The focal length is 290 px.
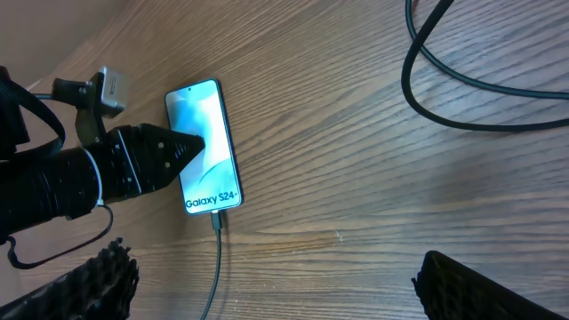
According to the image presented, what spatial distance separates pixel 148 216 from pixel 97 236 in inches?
5.92

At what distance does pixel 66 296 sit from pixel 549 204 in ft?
0.924

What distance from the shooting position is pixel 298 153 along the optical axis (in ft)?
1.014

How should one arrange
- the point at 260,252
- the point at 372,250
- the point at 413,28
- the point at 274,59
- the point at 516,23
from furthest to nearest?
1. the point at 260,252
2. the point at 274,59
3. the point at 372,250
4. the point at 413,28
5. the point at 516,23

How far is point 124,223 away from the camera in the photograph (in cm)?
47.6

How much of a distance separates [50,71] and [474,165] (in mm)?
749

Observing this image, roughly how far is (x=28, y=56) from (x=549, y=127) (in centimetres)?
77.6

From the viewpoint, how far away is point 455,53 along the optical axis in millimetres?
232

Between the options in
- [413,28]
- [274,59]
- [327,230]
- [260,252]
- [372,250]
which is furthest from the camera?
[260,252]

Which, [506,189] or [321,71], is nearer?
[506,189]

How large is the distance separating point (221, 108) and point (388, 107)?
0.191 metres

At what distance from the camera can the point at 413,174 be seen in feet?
0.828

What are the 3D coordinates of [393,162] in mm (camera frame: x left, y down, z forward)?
(-101, 3, 260)

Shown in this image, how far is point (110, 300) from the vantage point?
7.9 centimetres

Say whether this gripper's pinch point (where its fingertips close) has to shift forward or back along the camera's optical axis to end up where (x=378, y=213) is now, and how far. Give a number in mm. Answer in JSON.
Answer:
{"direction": "forward", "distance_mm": 175}

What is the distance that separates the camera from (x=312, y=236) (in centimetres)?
30.5

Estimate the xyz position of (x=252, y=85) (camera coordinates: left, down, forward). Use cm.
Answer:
(3.4, -8.5, 33.4)

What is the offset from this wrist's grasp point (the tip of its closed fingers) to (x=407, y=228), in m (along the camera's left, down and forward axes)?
(-0.113, 0.027, 0.162)

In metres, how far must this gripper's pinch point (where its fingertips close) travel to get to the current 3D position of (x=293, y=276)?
0.245

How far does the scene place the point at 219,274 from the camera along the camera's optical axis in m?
0.376

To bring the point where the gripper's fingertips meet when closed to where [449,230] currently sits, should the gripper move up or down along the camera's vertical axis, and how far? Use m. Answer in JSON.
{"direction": "down", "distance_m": 0.026}

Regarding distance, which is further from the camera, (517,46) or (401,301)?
(401,301)

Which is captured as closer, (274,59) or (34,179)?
(34,179)

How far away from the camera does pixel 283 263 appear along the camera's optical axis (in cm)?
32.6

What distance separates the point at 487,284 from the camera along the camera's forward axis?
0.071 metres

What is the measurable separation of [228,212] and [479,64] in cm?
29.6

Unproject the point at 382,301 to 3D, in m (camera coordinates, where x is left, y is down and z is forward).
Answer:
(-0.096, 0.136, 0.272)
